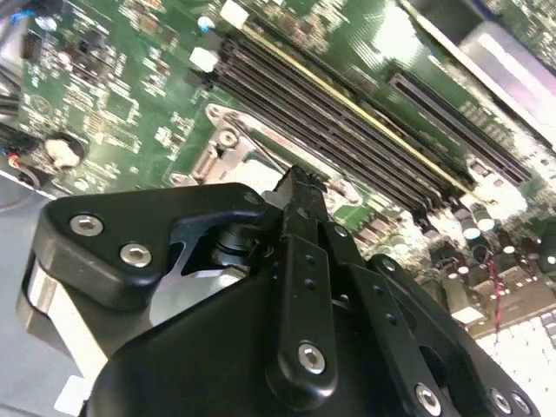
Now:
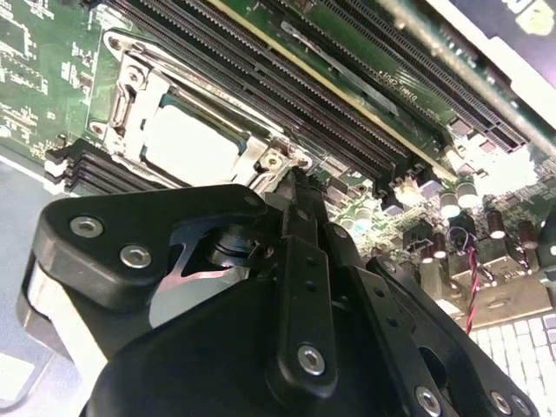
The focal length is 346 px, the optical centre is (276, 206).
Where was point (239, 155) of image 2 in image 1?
hidden
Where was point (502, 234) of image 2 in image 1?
[512, 248]
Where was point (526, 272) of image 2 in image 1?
[532, 279]
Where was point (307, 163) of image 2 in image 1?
[357, 201]
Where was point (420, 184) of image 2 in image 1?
[453, 212]
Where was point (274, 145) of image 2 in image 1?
[332, 187]
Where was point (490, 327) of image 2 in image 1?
[511, 325]
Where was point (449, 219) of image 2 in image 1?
[469, 240]
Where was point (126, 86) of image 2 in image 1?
[216, 145]
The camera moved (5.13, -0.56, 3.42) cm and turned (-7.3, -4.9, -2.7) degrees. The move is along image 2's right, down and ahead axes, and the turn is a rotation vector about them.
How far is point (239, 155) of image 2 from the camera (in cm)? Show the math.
In image 1: hidden, so can't triangulate
Depth by eye ≈ 16.3 cm
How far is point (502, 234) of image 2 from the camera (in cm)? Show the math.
In image 1: (512, 248)
Lens distortion: small
Corrected for the turn = (512, 248) rotated by (7.3, 4.9, 2.7) degrees = (554, 217)
Parallax in x = 554 − 502 = 52 px
Pixels from centre = 554 − 276 = 278 px
Depth = (focal length × move right − pixels from centre × move ahead) ÷ parallax = (346 × 5.13 − 278 × 3.42) ÷ 52 = (1774.98 − 950.76) ÷ 52 = 824.22 ÷ 52 = 15.9 cm
